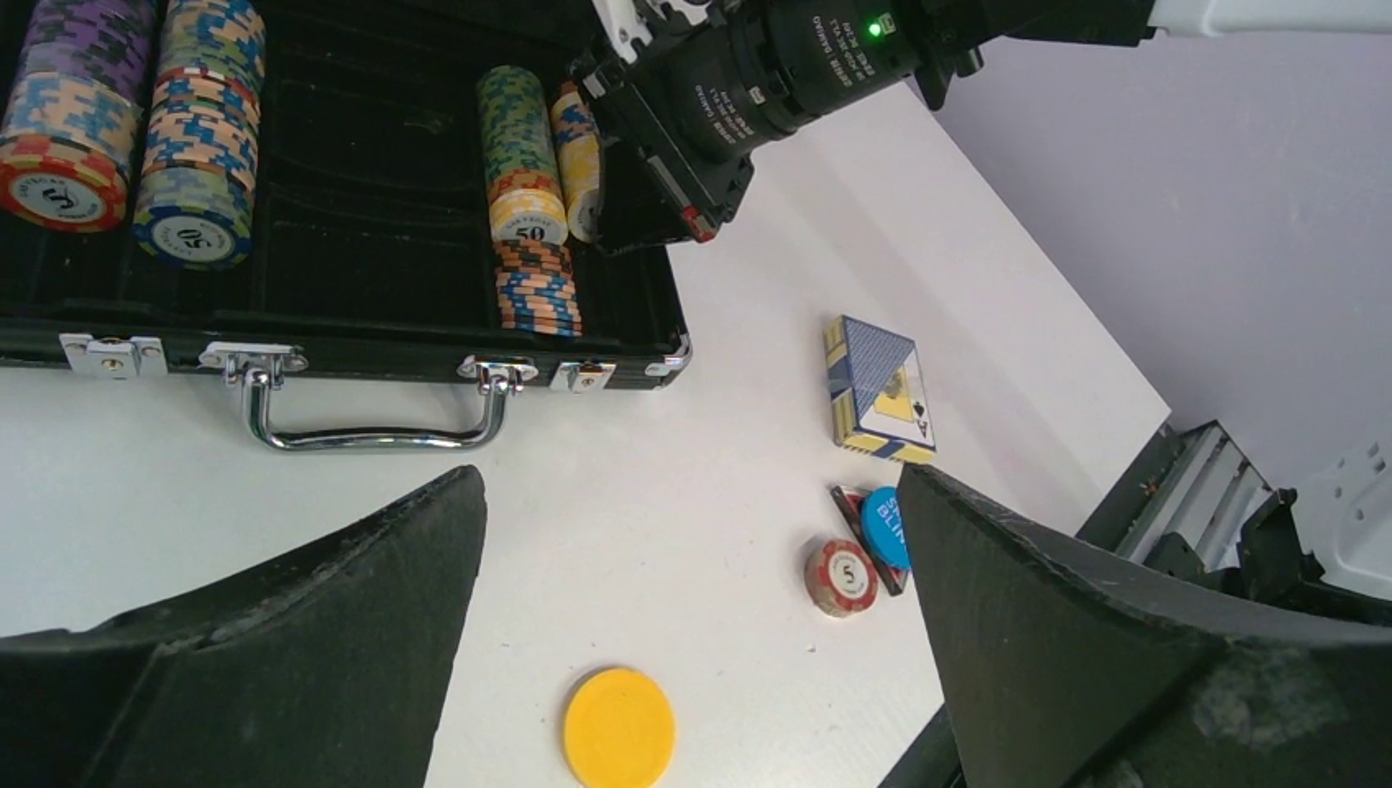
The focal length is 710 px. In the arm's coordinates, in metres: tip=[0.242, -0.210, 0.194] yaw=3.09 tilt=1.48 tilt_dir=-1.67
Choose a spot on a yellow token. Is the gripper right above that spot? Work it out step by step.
Yellow token: pixel (621, 726)
Going straight down, the gripper lands at: (490, 667)
Gap right in the image: about 0.058 m
Gap up in the image: about -0.019 m
Image right, in the arm's axes = (cos(yaw), sin(yaw)) = (cos(3.09), sin(3.09)) = (-0.999, 0.052)
Image up, in the arm's axes = (-sin(yaw), cos(yaw)) = (-0.052, -0.999)
Move = gap right * image right + gap up * image up = 0.058 * (-0.999, 0.052) + (-0.019) * (-0.052, -0.999) = (-0.057, 0.022) m
Goal = tip + move = (0.242, -0.210) + (-0.057, 0.022) = (0.185, -0.188) m
Distance to move = sqrt((-0.057)^2 + 0.022^2) = 0.061 m
Lined up (within 0.02 m)? 0.061 >= 0.02, so no
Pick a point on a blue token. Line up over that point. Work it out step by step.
Blue token: pixel (882, 521)
Going straight down, the gripper lands at: (490, 667)
Gap right in the image: about 0.207 m
Gap up in the image: about 0.098 m
Image right, in the arm's axes = (cos(yaw), sin(yaw)) = (cos(3.09), sin(3.09)) = (-0.999, 0.052)
Image up, in the arm's axes = (-sin(yaw), cos(yaw)) = (-0.052, -0.999)
Move = gap right * image right + gap up * image up = 0.207 * (-0.999, 0.052) + 0.098 * (-0.052, -0.999) = (-0.212, -0.087) m
Goal = tip + move = (0.242, -0.210) + (-0.212, -0.087) = (0.030, -0.297) m
Distance to move = sqrt((-0.212)^2 + (-0.087)^2) = 0.229 m
Already lined up (within 0.02 m)? 0.229 >= 0.02, so no
